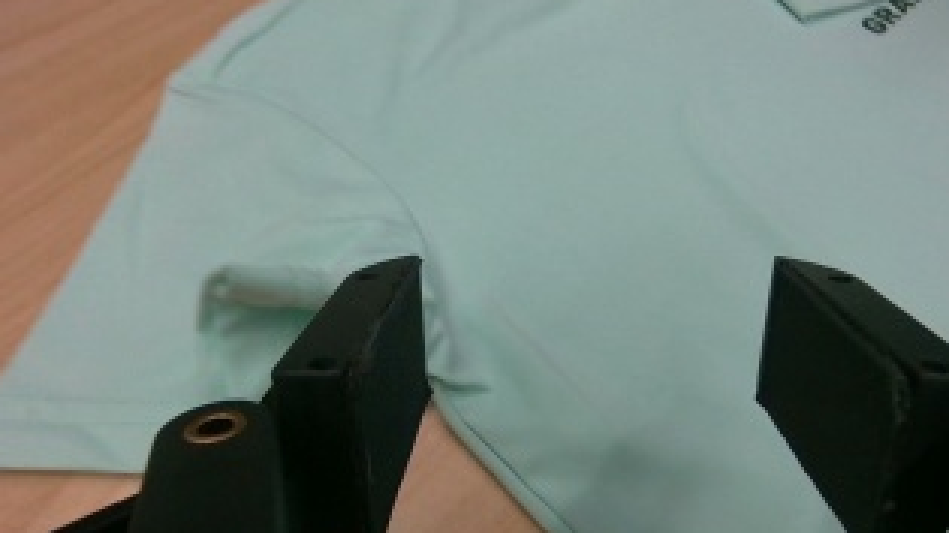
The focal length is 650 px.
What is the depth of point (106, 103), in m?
0.220
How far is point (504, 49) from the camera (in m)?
0.231
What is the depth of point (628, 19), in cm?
24.0
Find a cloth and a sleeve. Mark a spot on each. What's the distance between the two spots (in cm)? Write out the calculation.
Cloth: at (558, 115), depth ≈ 21.2 cm
Sleeve: at (251, 212), depth ≈ 19.1 cm
Difference in the image plane ≈ 9.7 cm
Depth difference = 21.2 - 19.1 = 2.1 cm
Total distance = √(difference in the image plane² + depth difference²) = √(9.7² + 2.1²) = 9.9 cm
